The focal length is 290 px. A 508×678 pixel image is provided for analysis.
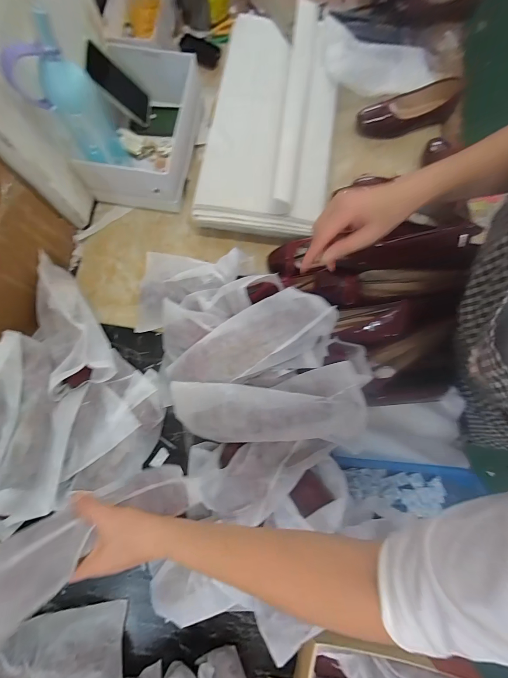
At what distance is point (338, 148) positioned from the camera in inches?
28.38

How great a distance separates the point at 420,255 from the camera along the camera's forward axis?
501 millimetres

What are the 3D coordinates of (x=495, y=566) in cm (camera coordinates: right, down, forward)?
(15.3, 14.5, 18.5)

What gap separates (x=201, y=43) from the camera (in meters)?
0.743

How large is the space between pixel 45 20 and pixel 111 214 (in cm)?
32.2

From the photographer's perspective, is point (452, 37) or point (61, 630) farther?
point (452, 37)

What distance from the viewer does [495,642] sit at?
189 millimetres

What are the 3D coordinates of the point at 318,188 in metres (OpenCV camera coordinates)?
(0.170, -0.394, 0.765)

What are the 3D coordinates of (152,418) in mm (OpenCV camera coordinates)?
(-199, 155, 570)

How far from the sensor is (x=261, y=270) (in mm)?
687

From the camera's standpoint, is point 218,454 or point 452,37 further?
point 452,37

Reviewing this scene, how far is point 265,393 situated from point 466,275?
37.3 cm

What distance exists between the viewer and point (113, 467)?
22.24 inches

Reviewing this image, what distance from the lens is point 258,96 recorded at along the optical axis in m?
0.672

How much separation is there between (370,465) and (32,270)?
73.5cm

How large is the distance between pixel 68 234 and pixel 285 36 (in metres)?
0.703

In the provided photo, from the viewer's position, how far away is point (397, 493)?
1.917 ft

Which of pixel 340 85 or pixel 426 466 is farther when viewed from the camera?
pixel 340 85

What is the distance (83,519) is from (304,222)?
1.996 ft

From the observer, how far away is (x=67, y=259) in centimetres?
66.5

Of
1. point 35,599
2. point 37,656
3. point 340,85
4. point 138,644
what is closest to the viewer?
point 35,599

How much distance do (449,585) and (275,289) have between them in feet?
1.336

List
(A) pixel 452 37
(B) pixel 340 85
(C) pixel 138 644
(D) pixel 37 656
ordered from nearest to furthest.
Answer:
1. (D) pixel 37 656
2. (C) pixel 138 644
3. (B) pixel 340 85
4. (A) pixel 452 37
